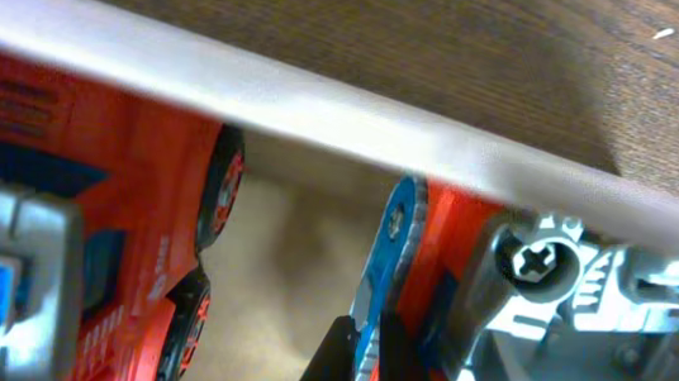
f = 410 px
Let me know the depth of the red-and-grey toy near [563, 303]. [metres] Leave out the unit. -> 0.080
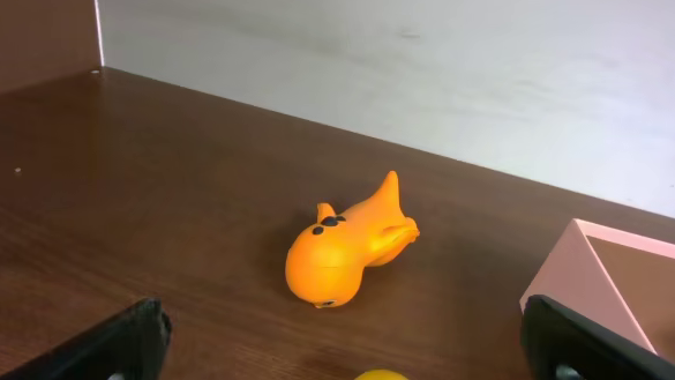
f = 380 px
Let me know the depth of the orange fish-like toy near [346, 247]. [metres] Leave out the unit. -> 0.289
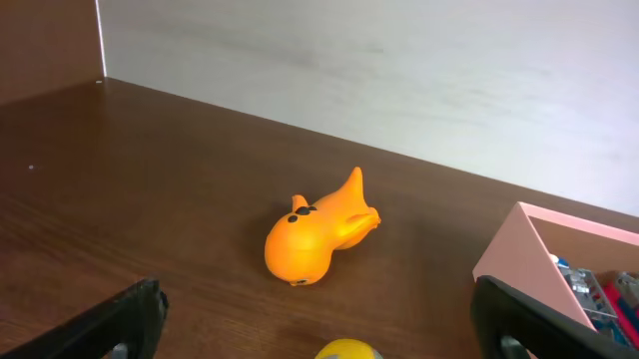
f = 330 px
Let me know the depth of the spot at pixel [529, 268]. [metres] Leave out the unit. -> 0.271
